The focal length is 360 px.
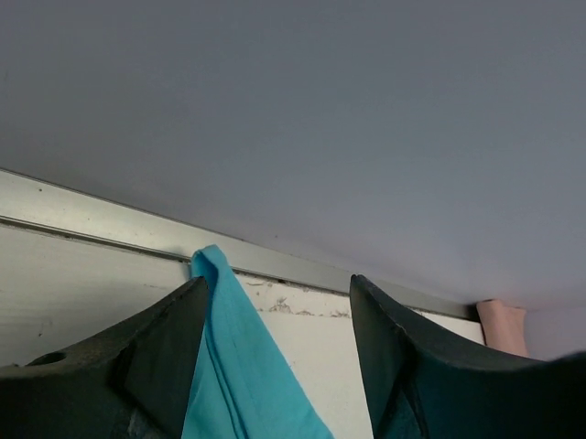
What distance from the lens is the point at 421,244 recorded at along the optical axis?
0.822 ft

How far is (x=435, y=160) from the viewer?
143 mm

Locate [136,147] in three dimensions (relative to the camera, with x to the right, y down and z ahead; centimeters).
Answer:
(-5.8, -2.7, 12.7)

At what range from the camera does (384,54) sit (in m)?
0.091

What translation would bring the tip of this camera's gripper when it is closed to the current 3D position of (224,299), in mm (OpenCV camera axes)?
(-32, 17, 43)

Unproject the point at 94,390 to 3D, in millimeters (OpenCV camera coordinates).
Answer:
(-36, 30, 63)

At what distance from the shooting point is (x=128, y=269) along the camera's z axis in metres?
0.161

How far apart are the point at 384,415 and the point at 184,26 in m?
0.111

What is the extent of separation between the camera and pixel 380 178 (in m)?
0.155

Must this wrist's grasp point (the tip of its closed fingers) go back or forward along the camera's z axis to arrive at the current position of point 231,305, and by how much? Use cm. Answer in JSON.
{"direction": "forward", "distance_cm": 4.5}

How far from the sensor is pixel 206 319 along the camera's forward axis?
18.2 centimetres

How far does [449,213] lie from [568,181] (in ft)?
0.182

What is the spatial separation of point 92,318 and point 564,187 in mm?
224

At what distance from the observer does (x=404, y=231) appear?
0.730ft

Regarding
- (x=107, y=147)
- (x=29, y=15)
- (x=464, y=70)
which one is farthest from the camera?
(x=107, y=147)

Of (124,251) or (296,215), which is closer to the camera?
(124,251)

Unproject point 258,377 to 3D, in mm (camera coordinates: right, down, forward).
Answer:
(-22, 85, 196)

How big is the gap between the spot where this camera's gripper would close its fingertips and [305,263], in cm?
11.8

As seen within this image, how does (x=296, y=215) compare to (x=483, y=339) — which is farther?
(x=483, y=339)

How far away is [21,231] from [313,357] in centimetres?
18.2

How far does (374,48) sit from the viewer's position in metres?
0.089

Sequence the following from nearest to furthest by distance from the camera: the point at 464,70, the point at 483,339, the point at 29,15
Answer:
the point at 29,15 < the point at 464,70 < the point at 483,339

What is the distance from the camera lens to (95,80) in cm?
9.7

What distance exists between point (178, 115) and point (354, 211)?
107 mm

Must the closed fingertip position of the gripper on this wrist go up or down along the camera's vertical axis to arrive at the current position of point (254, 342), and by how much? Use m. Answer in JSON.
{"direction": "down", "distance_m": 0.043}

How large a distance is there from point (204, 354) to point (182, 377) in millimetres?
66
